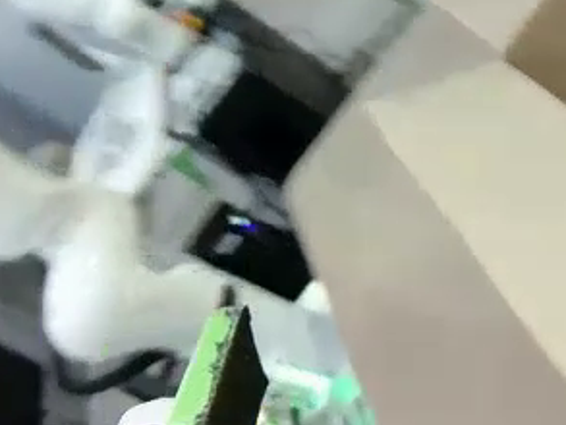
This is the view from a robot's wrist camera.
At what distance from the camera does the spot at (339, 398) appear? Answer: 87.6 centimeters
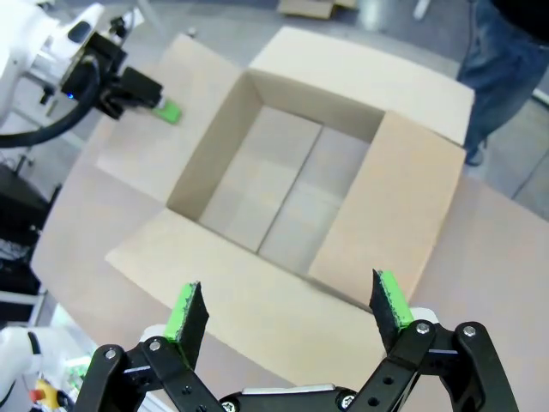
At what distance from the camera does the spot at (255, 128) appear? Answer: 55.6 centimeters
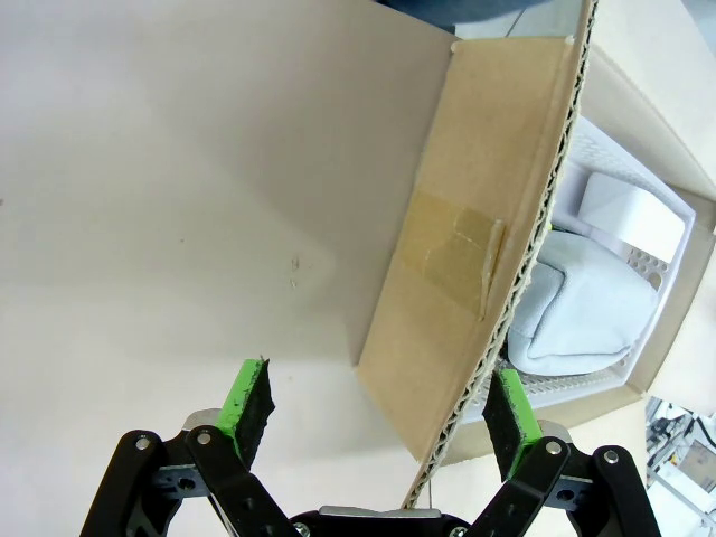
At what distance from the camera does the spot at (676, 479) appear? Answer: 130.0 centimeters
